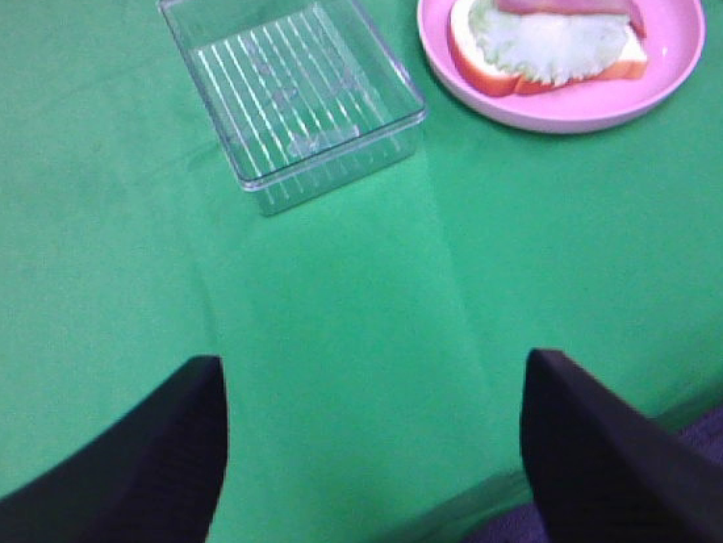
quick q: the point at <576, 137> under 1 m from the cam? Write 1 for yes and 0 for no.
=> 1
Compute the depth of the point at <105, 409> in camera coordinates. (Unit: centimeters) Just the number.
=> 39.4
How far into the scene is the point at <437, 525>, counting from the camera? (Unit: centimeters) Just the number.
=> 36.4
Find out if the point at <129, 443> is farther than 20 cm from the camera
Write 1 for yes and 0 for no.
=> 0
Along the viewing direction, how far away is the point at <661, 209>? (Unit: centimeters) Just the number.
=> 43.4
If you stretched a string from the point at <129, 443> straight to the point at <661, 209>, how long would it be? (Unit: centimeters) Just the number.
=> 42.2
